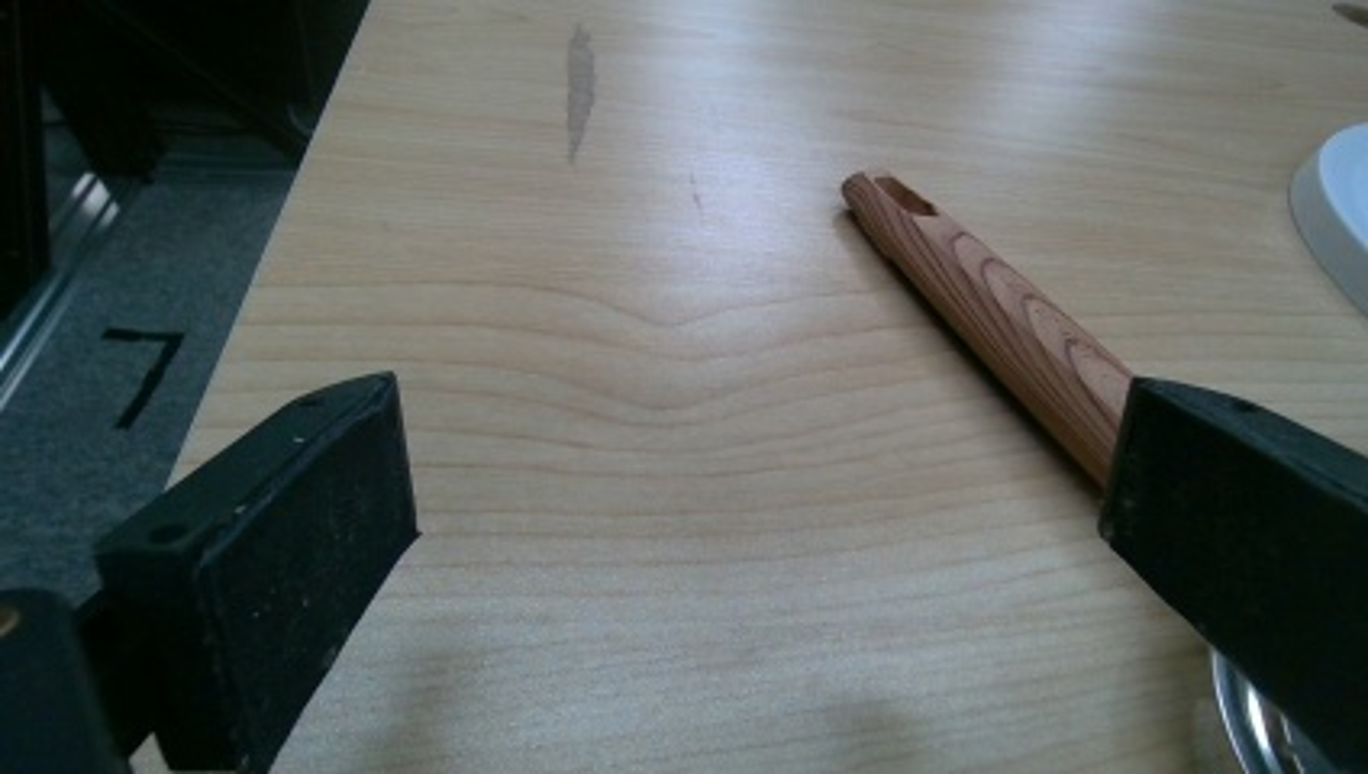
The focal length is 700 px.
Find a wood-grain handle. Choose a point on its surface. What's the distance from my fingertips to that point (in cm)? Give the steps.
Where the fingertips would meet: pixel (746, 399), depth ≈ 11.2 cm
Wood-grain handle: pixel (1066, 378), depth ≈ 14.7 cm
Forward = object depth − fingertip depth = 14.7 − 11.2 = 3.5 cm
Right of the fingertips ≈ 7.1 cm
Down from the fingertips ≈ -0.4 cm
Straight-line distance = √(forward² + right² + down²) = √(3.5² + 7.1² + (-0.4)²) = 7.9 cm
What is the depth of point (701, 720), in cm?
10.9
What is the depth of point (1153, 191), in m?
0.24
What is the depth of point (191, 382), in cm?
85.2
